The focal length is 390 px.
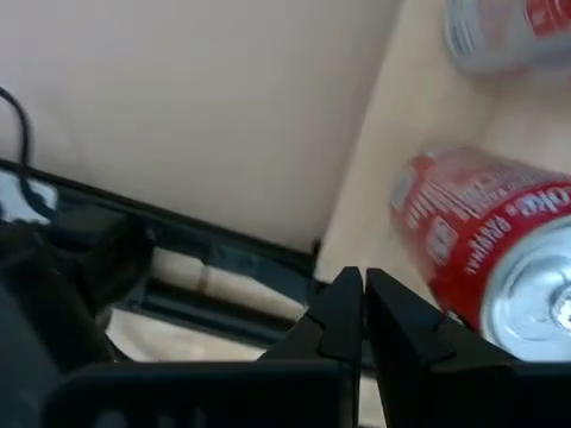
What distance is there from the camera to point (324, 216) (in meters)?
0.285

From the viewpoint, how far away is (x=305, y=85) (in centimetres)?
26.2

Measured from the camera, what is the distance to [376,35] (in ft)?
0.828

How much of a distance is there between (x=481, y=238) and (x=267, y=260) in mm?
156

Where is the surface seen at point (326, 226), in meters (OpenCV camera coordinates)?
(0.031, 0.009, 0.287)

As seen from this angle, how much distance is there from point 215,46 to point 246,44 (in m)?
0.020

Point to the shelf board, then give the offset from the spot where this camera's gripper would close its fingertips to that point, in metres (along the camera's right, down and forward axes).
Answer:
(419, 143), offset (0.059, -0.063, 0.118)

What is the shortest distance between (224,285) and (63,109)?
0.158 m

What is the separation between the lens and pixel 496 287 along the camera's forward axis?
120mm

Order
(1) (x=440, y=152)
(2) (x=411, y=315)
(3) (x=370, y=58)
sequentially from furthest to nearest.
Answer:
1. (3) (x=370, y=58)
2. (1) (x=440, y=152)
3. (2) (x=411, y=315)

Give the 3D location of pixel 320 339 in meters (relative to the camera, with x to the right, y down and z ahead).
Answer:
(0.006, 0.021, 0.065)

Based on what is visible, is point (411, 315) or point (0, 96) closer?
point (411, 315)

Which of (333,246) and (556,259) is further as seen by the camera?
(333,246)

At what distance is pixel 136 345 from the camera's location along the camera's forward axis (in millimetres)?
299

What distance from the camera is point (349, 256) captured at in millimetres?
244

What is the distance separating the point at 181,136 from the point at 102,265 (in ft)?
0.319

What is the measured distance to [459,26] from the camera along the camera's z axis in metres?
0.190

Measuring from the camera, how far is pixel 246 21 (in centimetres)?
25.2
